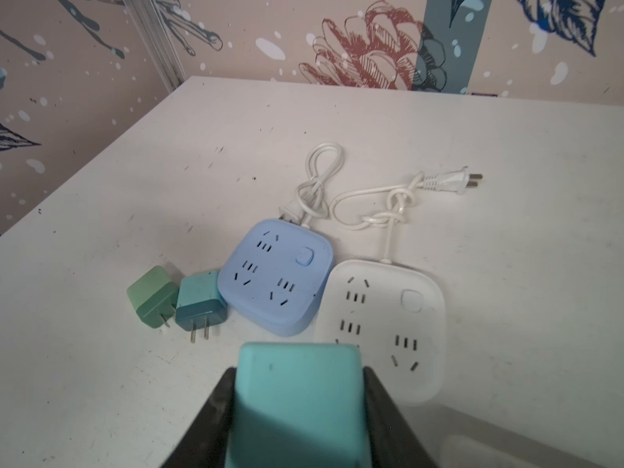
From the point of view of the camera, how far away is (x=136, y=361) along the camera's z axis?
24.4 centimetres

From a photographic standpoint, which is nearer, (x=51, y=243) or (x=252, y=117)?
(x=51, y=243)

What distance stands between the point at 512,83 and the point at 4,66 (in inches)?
31.27

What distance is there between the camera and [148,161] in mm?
428

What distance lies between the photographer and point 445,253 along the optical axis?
0.277 meters

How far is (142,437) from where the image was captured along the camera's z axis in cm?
20.9

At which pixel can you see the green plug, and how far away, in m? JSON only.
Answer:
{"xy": [150, 301], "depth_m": 0.248}

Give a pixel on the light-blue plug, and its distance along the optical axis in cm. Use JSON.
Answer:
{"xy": [296, 408], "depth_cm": 7.6}

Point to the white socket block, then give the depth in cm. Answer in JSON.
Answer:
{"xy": [383, 324], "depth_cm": 21.2}

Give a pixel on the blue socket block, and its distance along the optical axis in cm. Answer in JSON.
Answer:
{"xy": [276, 275], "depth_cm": 24.7}

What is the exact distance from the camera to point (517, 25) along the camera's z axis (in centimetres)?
38.1

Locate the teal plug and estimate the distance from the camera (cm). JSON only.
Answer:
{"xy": [199, 305], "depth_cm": 24.1}

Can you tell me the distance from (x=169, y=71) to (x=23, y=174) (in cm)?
36.4

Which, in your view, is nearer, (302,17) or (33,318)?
(33,318)

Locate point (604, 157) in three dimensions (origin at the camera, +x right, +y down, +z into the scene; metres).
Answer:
(0.347, -0.085, 0.328)

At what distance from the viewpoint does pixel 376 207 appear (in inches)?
12.63

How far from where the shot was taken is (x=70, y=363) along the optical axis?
24.8cm

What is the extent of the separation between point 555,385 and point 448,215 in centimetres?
16.1

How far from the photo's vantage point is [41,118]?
1.412ft

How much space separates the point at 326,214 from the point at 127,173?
34.6cm

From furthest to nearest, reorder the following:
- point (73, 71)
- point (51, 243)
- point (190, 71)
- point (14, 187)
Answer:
point (190, 71) > point (73, 71) > point (14, 187) > point (51, 243)

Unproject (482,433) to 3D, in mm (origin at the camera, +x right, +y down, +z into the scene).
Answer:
(120, 133, 194)
